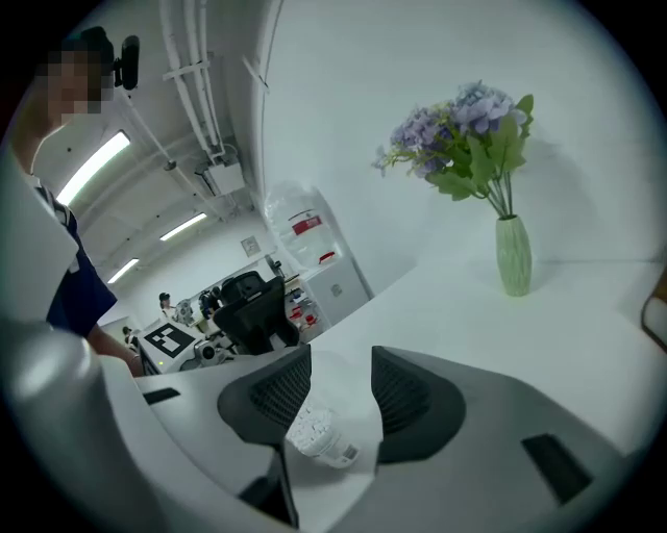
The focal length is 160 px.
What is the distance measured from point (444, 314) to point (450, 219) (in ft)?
0.838

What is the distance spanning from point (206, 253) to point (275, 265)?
2.484 m

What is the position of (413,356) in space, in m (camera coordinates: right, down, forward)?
(0.044, 0.050, 0.077)

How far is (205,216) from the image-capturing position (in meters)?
3.268

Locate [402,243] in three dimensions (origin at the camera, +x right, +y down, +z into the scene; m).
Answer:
(0.243, -0.093, 0.539)

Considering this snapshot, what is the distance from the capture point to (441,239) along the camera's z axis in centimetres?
39.9

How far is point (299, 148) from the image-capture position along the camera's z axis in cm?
79.4

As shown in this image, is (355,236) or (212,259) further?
(212,259)

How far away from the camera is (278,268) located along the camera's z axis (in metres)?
4.385

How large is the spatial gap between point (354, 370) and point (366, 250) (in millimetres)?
611

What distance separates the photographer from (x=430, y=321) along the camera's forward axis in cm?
25.3

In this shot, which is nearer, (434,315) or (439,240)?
(434,315)

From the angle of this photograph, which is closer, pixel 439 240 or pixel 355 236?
pixel 439 240

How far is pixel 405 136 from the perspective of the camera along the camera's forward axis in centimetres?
13.9

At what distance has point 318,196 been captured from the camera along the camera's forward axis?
90.0 cm

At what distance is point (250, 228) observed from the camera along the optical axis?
15.720ft

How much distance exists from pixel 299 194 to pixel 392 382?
97.1cm
